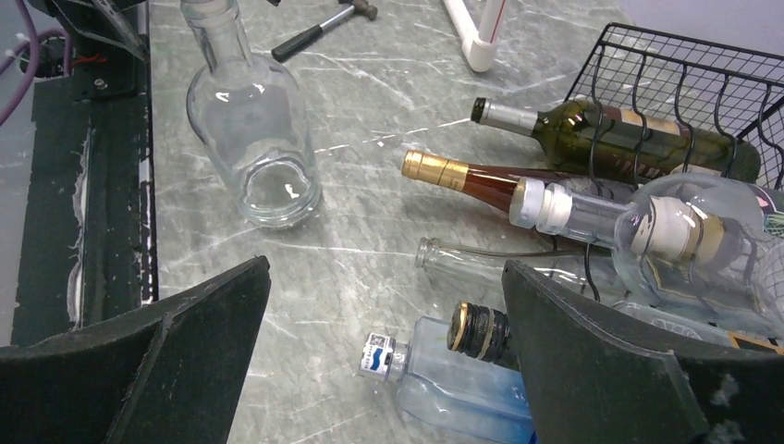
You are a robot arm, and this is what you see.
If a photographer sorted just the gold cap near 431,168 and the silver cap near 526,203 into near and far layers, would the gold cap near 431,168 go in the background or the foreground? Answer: the background
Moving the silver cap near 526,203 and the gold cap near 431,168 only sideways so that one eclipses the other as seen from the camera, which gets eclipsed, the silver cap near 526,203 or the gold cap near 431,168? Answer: the gold cap
